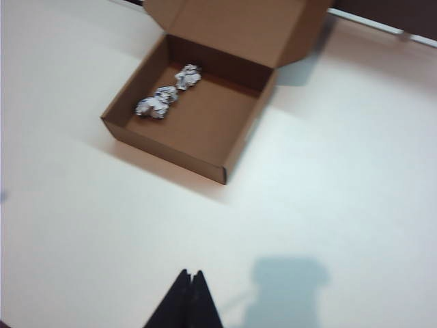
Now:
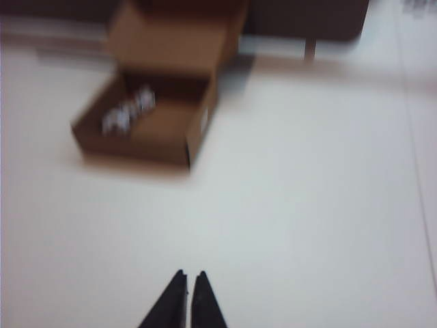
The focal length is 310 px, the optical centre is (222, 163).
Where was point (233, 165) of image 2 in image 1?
[275, 187]
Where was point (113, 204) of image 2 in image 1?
[143, 212]
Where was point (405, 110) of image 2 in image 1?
out of view
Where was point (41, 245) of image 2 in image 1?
[71, 247]
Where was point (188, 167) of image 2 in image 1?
[225, 183]
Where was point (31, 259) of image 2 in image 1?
[62, 261]
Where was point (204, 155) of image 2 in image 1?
[245, 165]
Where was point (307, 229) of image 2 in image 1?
[340, 290]
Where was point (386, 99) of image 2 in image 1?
out of view
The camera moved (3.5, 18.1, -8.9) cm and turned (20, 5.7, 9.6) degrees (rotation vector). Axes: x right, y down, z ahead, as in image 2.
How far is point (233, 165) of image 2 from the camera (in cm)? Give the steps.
Same point in image 1: (275, 187)
Lens distortion: small
Without the rotation = (275, 187) rotated by (-20, -5.7, -9.6) degrees = (260, 294)
Disparity in y = 294 - 165 = 129 px
Pixels from centre = 294 - 163 = 131 px
Depth = (focal length · move down - pixels from centre · move ahead) / disparity = (310 · 18.1 - 131 · (-8.9)) / 129 = (5611 - (-1165.9)) / 129 = 6776.9 / 129 = 52.5 cm
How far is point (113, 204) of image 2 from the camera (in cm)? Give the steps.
Same point in image 1: (143, 212)
Lens distortion: small
Without the rotation = (143, 212) rotated by (-20, -5.7, -9.6) degrees = (116, 357)
Disparity in y = 357 - 204 = 153 px
Pixels from centre = 357 - 163 = 194 px
Depth = (focal length · move down - pixels from centre · move ahead) / disparity = (310 · 18.1 - 194 · (-8.9)) / 153 = (5611 - (-1726.6)) / 153 = 7337.6 / 153 = 48.0 cm
